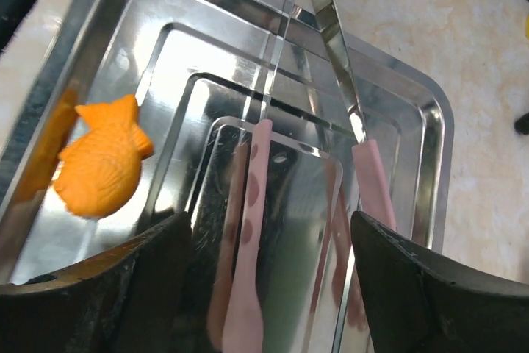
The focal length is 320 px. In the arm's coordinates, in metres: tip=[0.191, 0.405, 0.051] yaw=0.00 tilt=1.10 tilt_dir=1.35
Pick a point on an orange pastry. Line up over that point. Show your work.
Orange pastry: at (96, 184)
Where the gripper would land: (245, 225)
Offset right in the image ≈ -0.076 m
Offset up in the image ≈ 0.017 m
Image right, in the arm's axes = (cos(yaw), sin(yaw)) = (cos(0.00), sin(0.00)) = (1.000, 0.000)
Image up, in the arm's axes = (-sin(yaw), cos(yaw)) = (0.000, 1.000)
Move = offset right × image right + offset up × image up = -0.076 × (1.000, 0.000) + 0.017 × (0.000, 1.000) = (-0.076, 0.017) m
Goal = tip + move = (0.191, 0.405) + (-0.076, 0.017) = (0.115, 0.422) m
Distance to move = √((-0.076)² + 0.017²) = 0.078 m
Lined up to begin with (within 0.02 m)? 0.078 ≥ 0.02, so no
